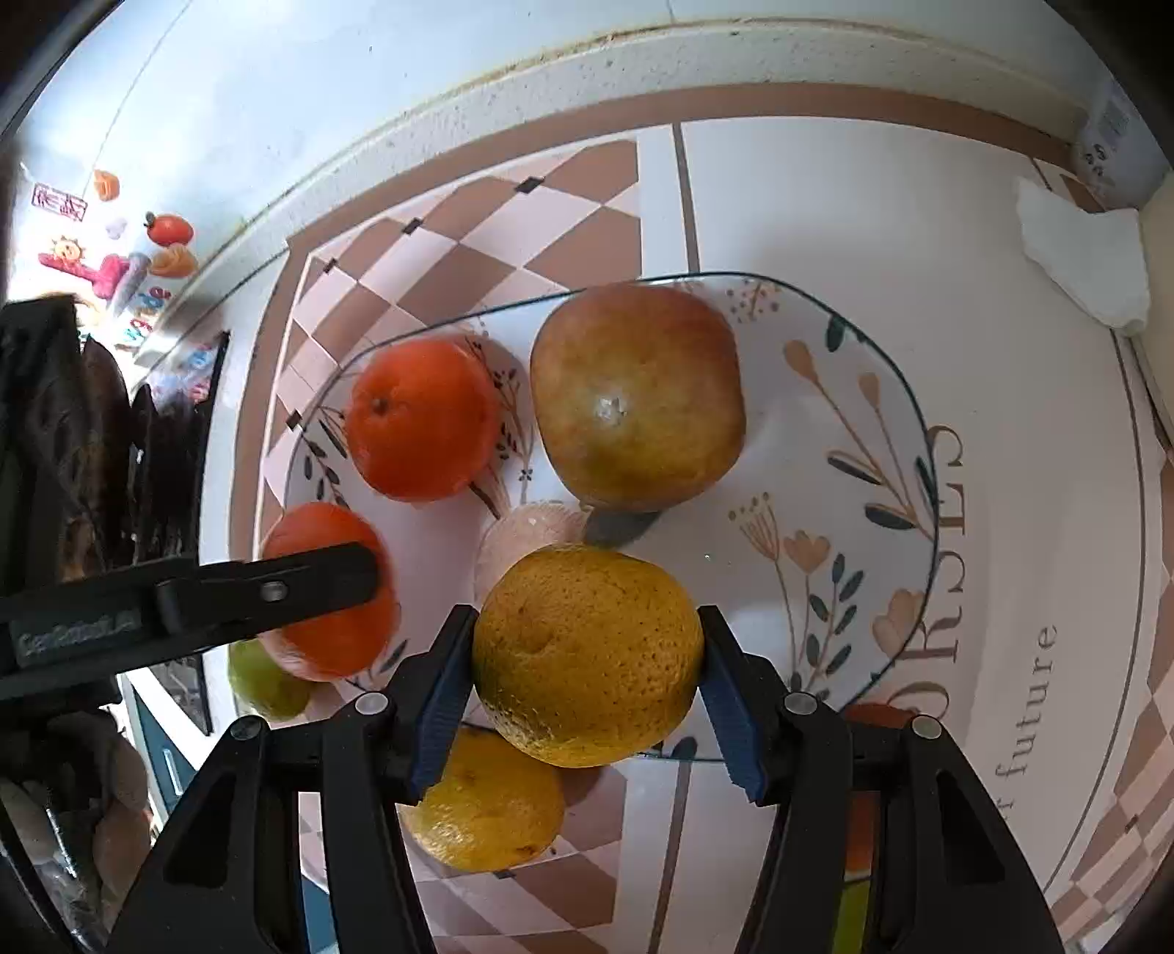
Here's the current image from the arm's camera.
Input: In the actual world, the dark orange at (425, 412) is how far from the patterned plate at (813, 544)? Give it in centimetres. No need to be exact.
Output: Roughly 13 centimetres.
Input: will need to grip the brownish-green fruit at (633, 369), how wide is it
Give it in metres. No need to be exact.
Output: Maybe 0.05 metres.
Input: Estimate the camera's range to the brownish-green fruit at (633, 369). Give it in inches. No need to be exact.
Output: Around 4 inches.
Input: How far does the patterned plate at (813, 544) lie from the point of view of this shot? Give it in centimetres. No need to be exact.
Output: Depth: 13 centimetres.
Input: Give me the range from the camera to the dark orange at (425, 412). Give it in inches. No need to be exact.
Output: I'd say 6 inches.
